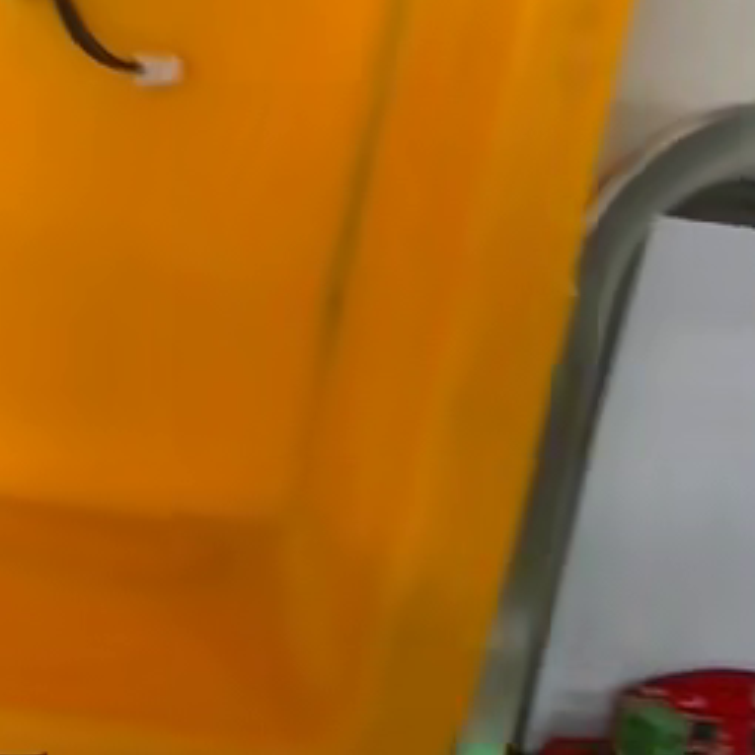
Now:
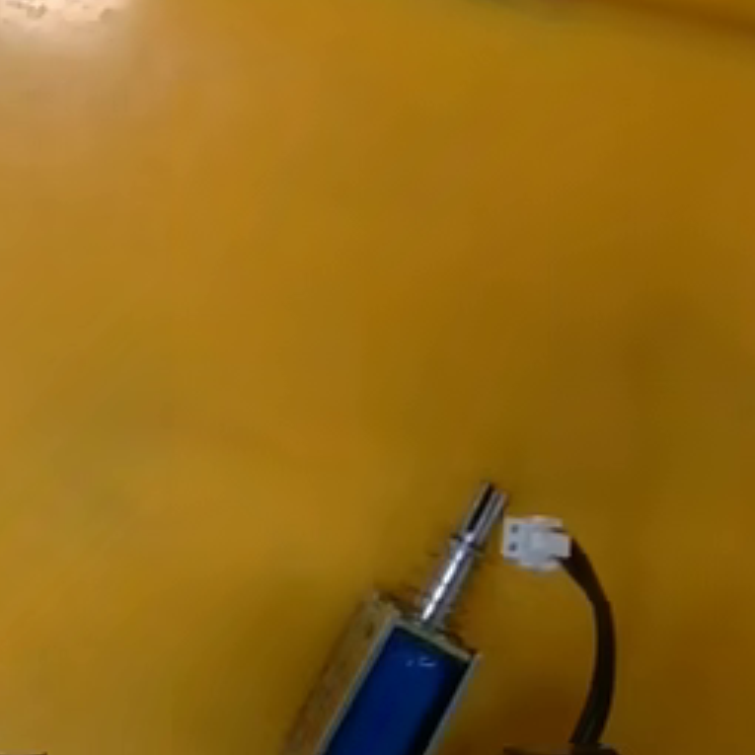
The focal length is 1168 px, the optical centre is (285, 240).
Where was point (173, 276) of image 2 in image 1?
out of view
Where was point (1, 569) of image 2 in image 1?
out of view
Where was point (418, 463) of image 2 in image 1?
out of view
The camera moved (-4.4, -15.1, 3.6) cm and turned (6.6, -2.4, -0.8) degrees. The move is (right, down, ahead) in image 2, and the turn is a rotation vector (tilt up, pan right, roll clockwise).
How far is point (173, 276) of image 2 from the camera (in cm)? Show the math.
In image 1: out of view, so can't triangulate
Depth by eye ≈ 17.0 cm
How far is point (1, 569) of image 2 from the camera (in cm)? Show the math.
In image 1: out of view, so can't triangulate
Depth by eye ≈ 17.3 cm
